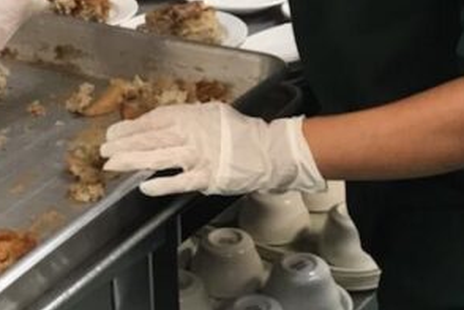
If I'm looking through this camera, how far away is the white latex glove at column 212, row 151 (feet)?
5.5 ft.

